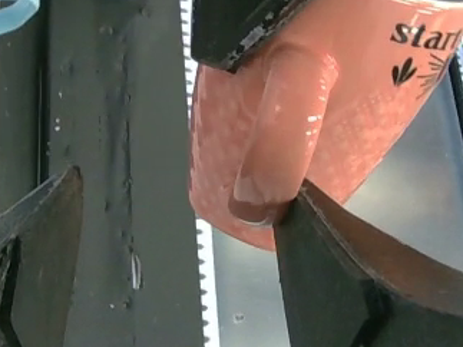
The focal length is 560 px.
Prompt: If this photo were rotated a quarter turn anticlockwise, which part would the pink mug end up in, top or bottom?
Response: Top.

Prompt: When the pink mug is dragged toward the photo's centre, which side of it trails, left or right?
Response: Right.

